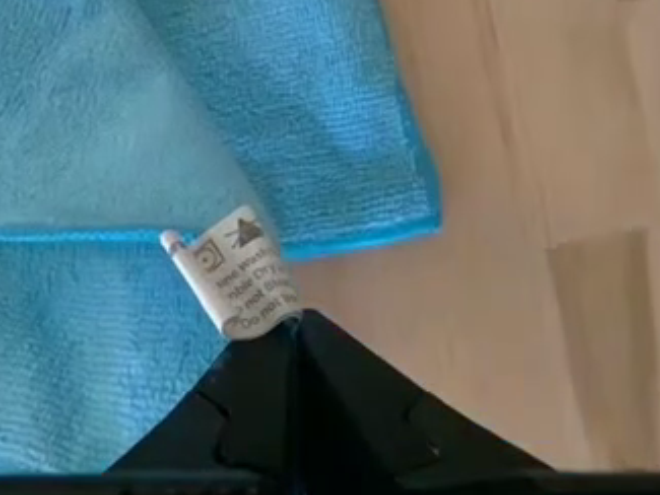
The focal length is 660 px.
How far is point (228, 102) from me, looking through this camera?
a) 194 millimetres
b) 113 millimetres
a
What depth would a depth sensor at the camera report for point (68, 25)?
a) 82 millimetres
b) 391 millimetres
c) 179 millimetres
c
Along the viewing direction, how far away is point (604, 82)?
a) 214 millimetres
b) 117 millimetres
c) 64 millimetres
a
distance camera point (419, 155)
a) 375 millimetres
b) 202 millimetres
b
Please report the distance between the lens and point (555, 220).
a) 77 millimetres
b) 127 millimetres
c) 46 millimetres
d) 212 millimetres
d
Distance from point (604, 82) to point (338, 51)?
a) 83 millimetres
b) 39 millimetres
a
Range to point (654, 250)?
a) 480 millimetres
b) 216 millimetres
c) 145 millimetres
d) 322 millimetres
b
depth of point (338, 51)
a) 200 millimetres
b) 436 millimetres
a
